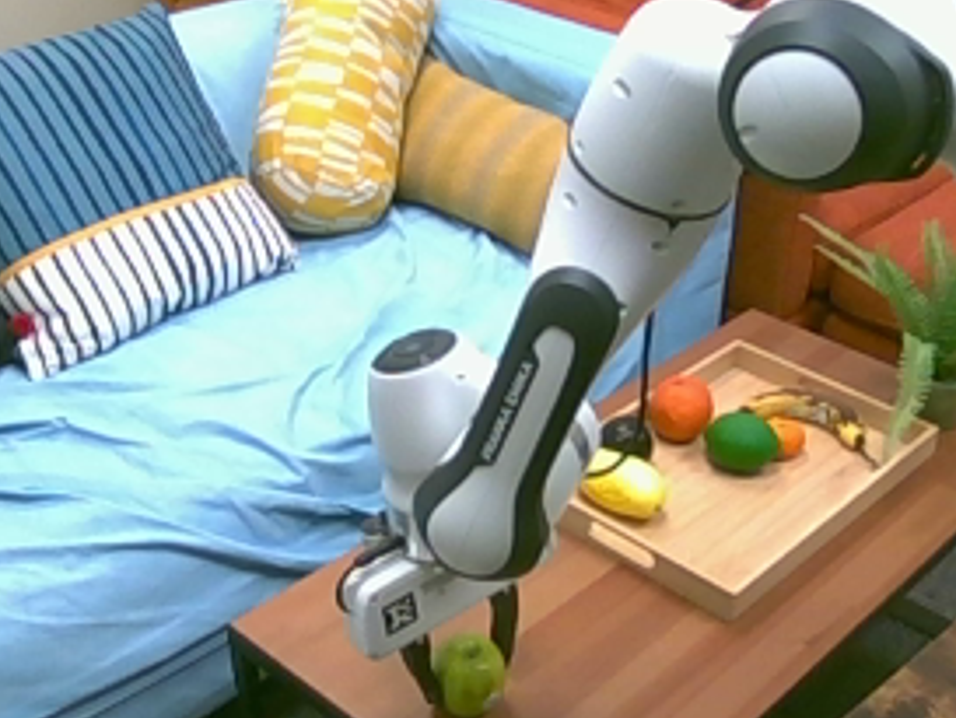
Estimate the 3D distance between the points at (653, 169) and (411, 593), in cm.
43.6
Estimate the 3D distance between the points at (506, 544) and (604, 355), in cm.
15.8
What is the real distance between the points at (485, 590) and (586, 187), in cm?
42.0
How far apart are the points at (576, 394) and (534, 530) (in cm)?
11.0
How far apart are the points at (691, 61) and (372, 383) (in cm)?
36.1
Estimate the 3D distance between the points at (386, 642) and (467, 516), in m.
0.217
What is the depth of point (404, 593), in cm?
113.4
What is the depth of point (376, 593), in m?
1.112
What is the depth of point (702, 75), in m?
0.820
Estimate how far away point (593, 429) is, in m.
1.057
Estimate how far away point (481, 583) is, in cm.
117.9
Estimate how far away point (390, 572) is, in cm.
111.6
